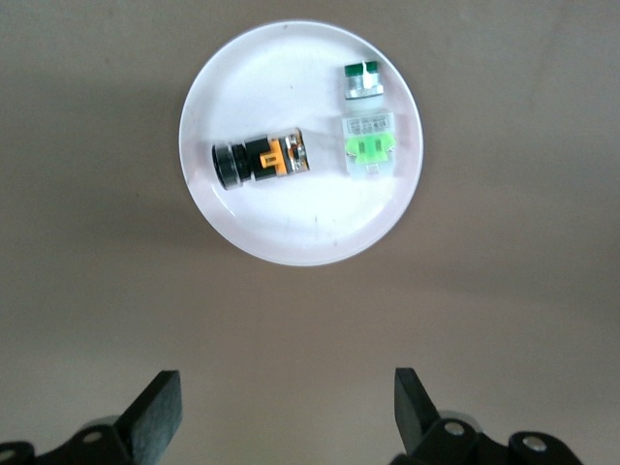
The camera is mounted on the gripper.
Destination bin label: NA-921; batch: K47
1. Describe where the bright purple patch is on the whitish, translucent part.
The bright patch on the whitish, translucent part is green, not purple, and is near its lower end.
2. Which is at less depth: pixel <165, 177> or pixel <201, 323>? Answer in a sentence.
Between pixel <165, 177> and pixel <201, 323>, the one closer to the camera is pixel <165, 177>.
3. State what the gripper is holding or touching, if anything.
Nothing
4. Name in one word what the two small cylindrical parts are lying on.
Plate
5. Estimate the distance that separates pixel <603, 262> and pixel <584, 350>. Answer in a sentence.
Measured in 3D, the distance from pixel <603, 262> to pixel <584, 350> is 10.1 cm.
6. Now determine: the pink plate near <290, 232> or the orange switch near <260, 159>, which is farther from the camera? Answer in a sentence.
Of the two, the pink plate near <290, 232> and the orange switch near <260, 159>, the farther is the pink plate.
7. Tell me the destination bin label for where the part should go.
The destination bin label is NA-921.
